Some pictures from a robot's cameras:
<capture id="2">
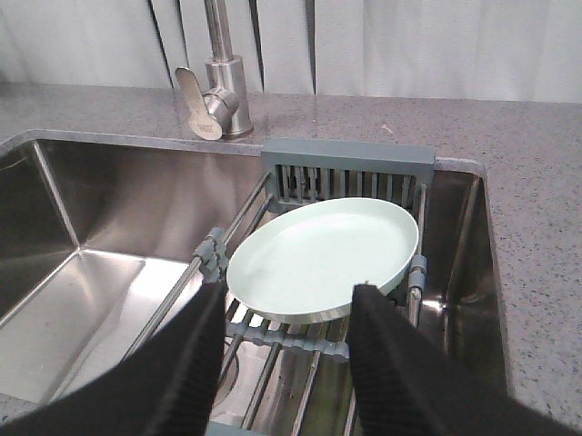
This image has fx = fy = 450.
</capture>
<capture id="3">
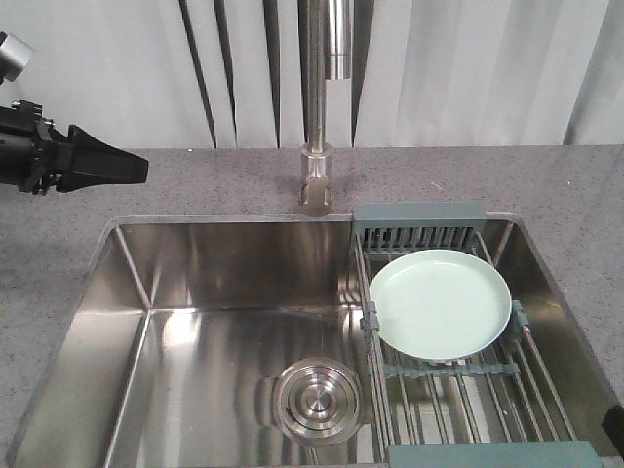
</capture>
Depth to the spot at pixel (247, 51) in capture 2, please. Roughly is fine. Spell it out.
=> sixty-eight centimetres
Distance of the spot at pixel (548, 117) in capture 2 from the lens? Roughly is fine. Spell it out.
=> fifty-five centimetres
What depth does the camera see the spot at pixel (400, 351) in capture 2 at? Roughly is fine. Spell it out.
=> eight centimetres
